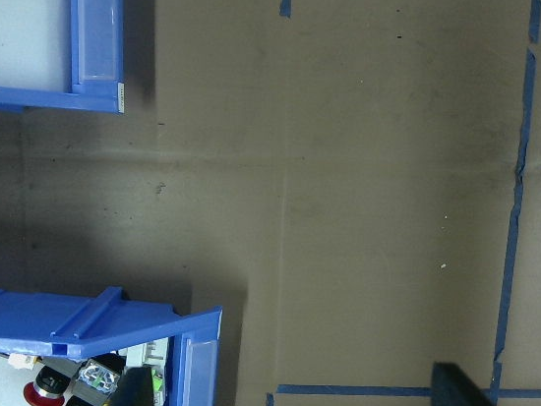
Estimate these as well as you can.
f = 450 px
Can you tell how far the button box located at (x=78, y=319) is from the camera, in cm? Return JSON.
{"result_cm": 36.1}

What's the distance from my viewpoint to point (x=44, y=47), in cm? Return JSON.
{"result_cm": 39.9}

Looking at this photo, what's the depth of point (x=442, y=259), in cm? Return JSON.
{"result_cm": 46.4}

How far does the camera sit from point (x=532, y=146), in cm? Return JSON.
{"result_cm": 45.3}

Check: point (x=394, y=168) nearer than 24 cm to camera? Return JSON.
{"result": false}

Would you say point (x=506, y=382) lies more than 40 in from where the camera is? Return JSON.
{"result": false}

